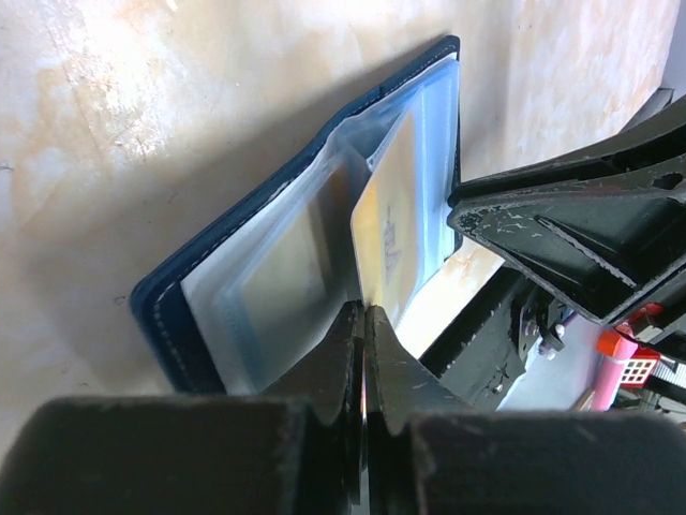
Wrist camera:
point-to-point distance pixel (61, 116)–the gold credit card at (387, 241):
3.9 in
the gold credit card at (387, 241) distance from viewpoint:
6.3 in
distance from camera to pixel (177, 332):
4.8 in
depth to pixel (205, 367):
5.1 in
